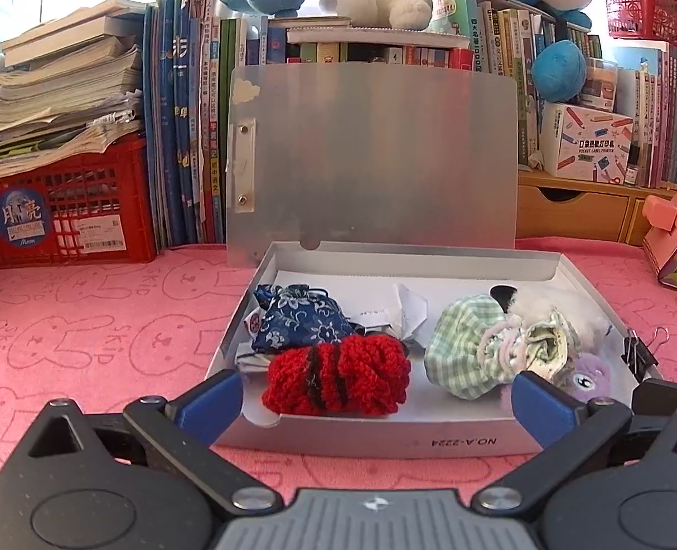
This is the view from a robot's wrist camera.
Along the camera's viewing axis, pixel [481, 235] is 43.8 cm out.
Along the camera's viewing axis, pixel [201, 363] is 29.2 cm out.
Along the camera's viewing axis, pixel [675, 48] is 39.9 cm out.
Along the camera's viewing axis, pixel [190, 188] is 43.8 cm out.
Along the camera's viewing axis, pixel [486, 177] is 42.7 cm out.
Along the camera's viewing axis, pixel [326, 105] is 41.3 cm out.
